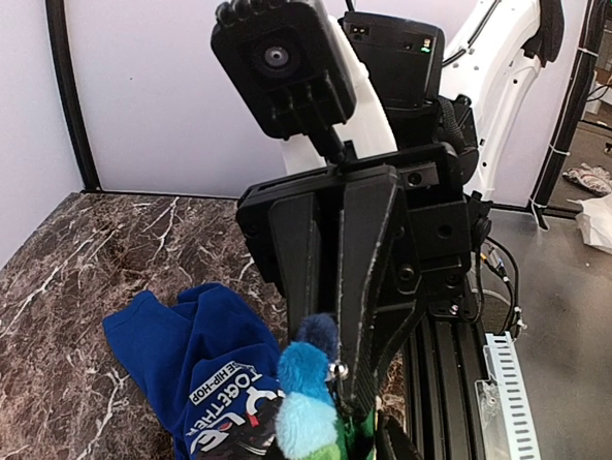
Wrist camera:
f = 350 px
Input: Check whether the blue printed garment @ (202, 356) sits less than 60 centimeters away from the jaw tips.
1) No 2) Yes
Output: 2
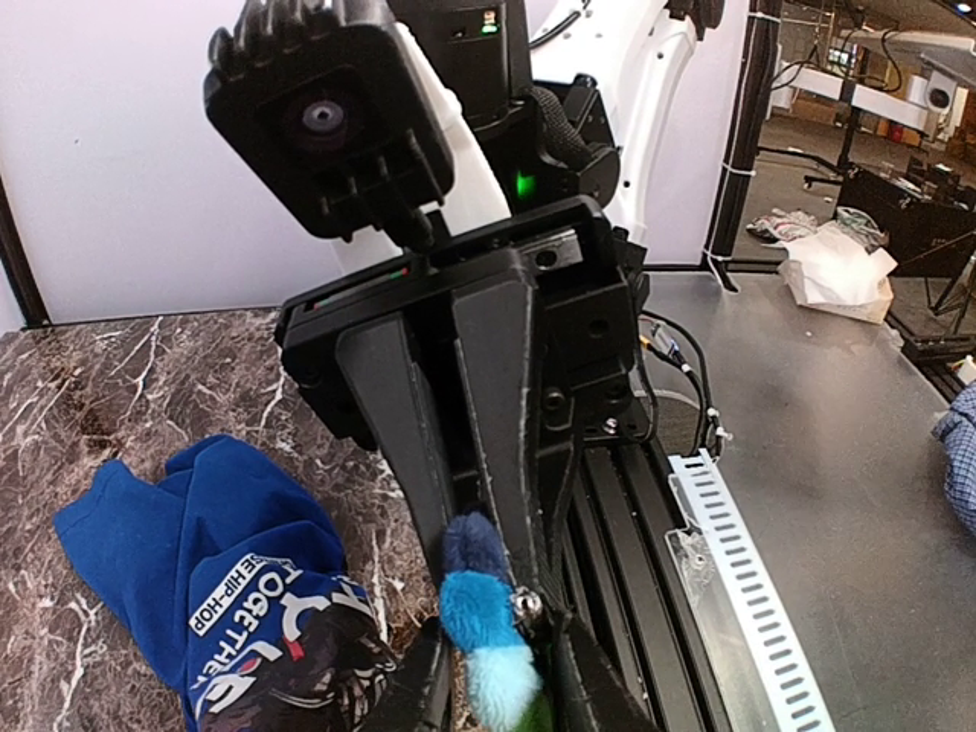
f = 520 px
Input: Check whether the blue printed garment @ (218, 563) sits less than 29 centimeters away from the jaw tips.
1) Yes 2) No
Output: 1
